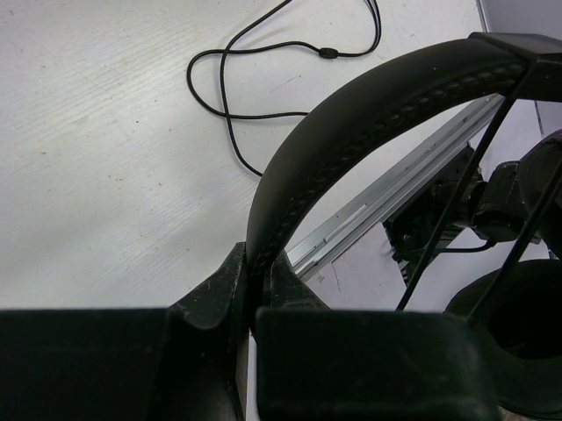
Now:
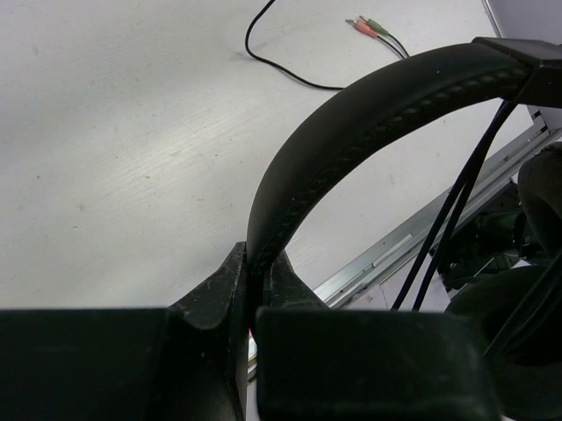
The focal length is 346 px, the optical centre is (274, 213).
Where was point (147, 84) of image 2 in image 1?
[31, 19]
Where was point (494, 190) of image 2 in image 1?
[451, 156]
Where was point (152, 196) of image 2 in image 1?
[54, 177]
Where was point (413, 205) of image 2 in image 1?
[369, 174]
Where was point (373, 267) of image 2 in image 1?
[325, 242]
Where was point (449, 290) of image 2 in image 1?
[399, 262]
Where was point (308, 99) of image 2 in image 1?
[255, 48]
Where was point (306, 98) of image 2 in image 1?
[252, 47]
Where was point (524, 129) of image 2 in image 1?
hidden
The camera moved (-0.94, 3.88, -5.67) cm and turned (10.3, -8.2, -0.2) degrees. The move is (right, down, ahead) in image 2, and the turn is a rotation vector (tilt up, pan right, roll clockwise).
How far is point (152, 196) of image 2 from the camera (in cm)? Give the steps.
Match in image 1: (54, 177)
Lens distortion: small
Corrected for the turn = (54, 177) rotated by (-10.3, 8.2, 0.2) degrees = (119, 239)
Disparity in y = 239 − 196 = 43 px
Pixels from centre = 239 − 213 = 26 px
Depth = (focal length × move down − pixels from centre × move ahead) / disparity = (346 × 3.88 − 26 × (-5.67)) / 43 = (1342.48 − (-147.42)) / 43 = 1489.9 / 43 = 34.6 cm
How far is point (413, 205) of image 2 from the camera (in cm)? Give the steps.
Match in image 1: (369, 174)
Lens distortion: small
Corrected for the turn = (369, 174) rotated by (-10.3, 8.2, 0.2) degrees = (424, 237)
Disparity in y = 237 − 205 = 32 px
Pixels from centre = 237 − 213 = 24 px
Depth = (focal length × move down − pixels from centre × move ahead) / disparity = (346 × 3.88 − 24 × (-5.67)) / 32 = (1342.48 − (-136.08)) / 32 = 1478.56 / 32 = 46.2 cm
